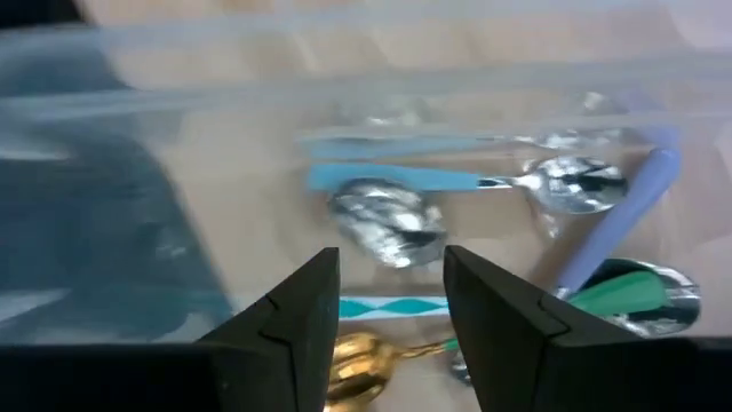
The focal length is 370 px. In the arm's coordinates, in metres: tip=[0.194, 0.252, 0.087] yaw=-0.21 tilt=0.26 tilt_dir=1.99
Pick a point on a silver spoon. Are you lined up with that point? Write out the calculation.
Silver spoon: at (387, 216)
Spot straight below the gripper: (413, 210)
Offset right in the picture ≈ -0.015 m
Offset up in the picture ≈ -0.004 m
Picture right, in the arm's axes = (cos(yaw), sin(yaw)) = (cos(-0.21), sin(-0.21)) = (0.978, -0.208)
Picture up, in the arm's axes = (-sin(yaw), cos(yaw)) = (0.208, 0.978)
Move = offset right × picture right + offset up × picture up = -0.015 × (0.978, -0.208) + (-0.004) × (0.208, 0.978) = (-0.016, -0.001) m
Goal = tip + move = (0.194, 0.252) + (-0.016, -0.001) = (0.178, 0.251) m
Length of the move = √((-0.016)² + (-0.001)²) = 0.016 m
Lined up (within 0.02 m)? 0.016 < 0.02, so yes
